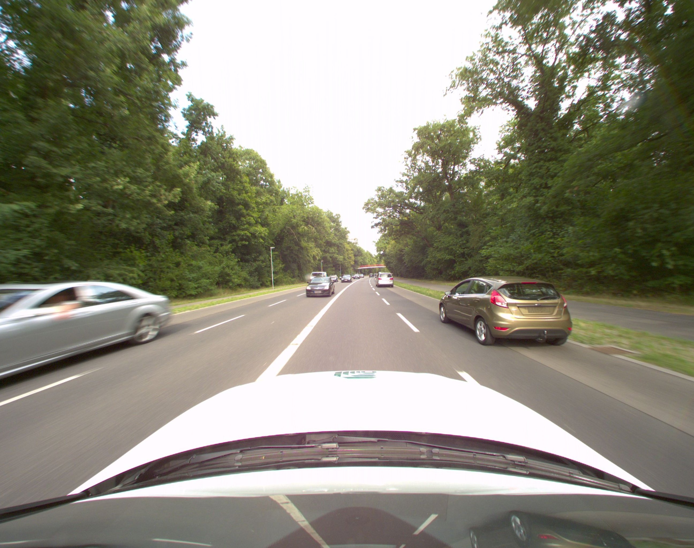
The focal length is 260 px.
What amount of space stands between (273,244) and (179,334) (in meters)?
37.2

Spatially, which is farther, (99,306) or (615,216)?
(615,216)

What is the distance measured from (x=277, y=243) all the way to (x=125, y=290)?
3725cm

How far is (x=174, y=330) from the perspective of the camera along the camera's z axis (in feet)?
22.9

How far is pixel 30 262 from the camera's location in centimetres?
1077

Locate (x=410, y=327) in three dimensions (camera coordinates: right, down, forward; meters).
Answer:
(1.65, 1.55, 7.34)

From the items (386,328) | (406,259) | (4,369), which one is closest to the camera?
(4,369)

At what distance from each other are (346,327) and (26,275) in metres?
14.1

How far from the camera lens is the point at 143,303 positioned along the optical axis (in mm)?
6085

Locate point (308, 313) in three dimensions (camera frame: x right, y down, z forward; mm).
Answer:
(-1739, 1629, 10471)

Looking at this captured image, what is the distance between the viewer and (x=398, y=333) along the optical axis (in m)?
6.72

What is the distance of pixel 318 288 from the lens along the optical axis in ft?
61.0

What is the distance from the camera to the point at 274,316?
383 inches

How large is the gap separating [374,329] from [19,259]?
13489 mm

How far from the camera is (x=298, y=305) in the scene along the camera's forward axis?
42.4 ft

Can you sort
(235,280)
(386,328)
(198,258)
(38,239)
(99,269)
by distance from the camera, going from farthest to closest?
(235,280)
(198,258)
(99,269)
(38,239)
(386,328)

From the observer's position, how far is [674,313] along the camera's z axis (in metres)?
7.84

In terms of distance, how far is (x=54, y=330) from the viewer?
4.22m

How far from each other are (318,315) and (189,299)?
420cm

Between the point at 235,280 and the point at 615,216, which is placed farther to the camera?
the point at 235,280

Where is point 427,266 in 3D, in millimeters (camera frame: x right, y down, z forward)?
(11218, -932, 38623)

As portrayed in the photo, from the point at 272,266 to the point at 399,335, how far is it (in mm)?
30347

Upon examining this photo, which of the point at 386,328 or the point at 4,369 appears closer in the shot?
the point at 4,369
